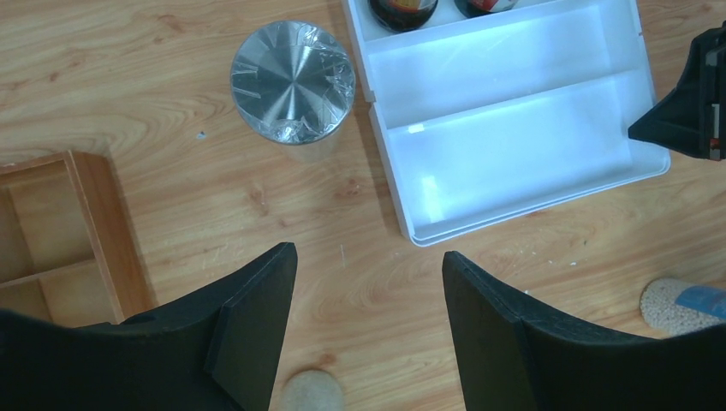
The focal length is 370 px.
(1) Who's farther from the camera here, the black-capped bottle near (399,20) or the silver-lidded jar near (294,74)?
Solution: the black-capped bottle
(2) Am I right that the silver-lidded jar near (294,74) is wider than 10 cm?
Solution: no
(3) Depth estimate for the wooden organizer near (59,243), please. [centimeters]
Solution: 33.1 cm
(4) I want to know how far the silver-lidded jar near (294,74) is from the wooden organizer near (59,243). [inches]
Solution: 11.5 in
